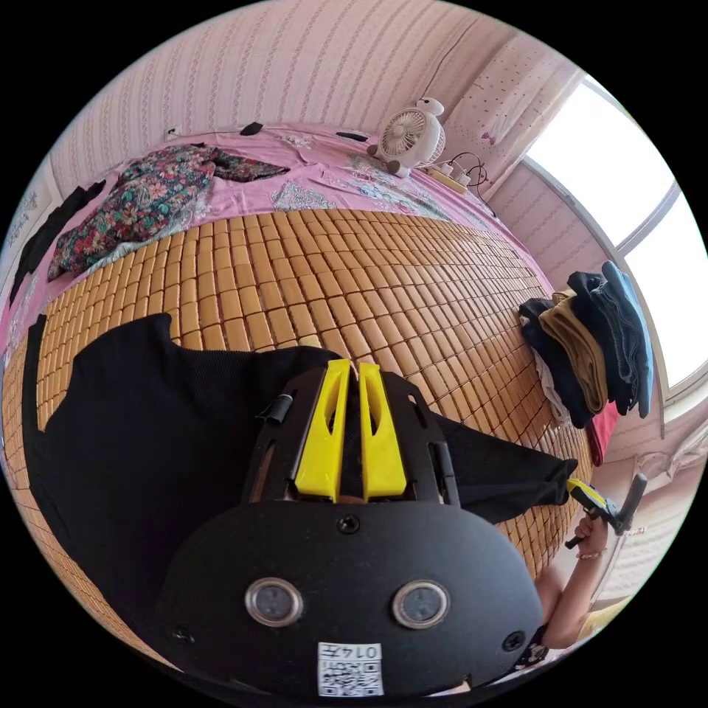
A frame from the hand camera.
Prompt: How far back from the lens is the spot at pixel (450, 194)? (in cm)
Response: 62.2 centimetres

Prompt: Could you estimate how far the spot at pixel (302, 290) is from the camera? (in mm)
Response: 241 millimetres

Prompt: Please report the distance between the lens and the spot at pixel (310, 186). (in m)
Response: 0.355 metres

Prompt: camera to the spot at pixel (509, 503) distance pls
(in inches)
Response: 7.7 inches

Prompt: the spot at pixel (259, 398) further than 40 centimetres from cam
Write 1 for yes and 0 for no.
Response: 0

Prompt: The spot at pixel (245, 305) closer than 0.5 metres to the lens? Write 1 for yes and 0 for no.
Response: 1

